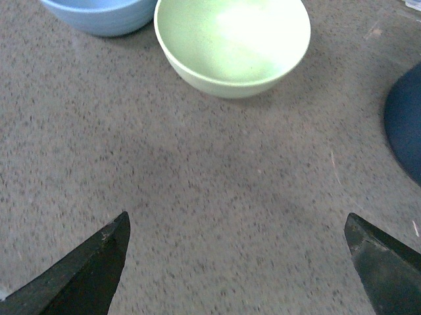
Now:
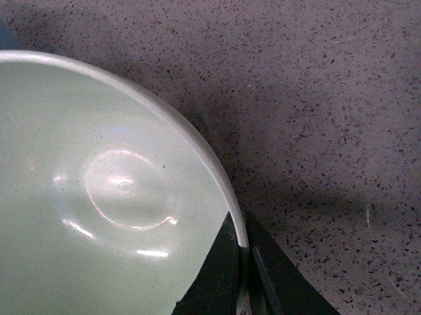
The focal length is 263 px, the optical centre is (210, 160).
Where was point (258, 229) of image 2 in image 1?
on the gripper
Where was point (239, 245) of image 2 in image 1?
on the gripper
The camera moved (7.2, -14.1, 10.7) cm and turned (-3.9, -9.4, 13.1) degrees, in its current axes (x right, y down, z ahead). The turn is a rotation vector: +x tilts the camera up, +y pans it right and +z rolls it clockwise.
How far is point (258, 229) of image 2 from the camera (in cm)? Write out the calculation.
Same point in image 1: it moves with the camera, so can't triangulate
Depth by eye ≈ 8.7 cm
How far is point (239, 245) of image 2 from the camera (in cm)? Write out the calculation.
Same point in image 1: it moves with the camera, so can't triangulate
Depth by eye ≈ 8.2 cm
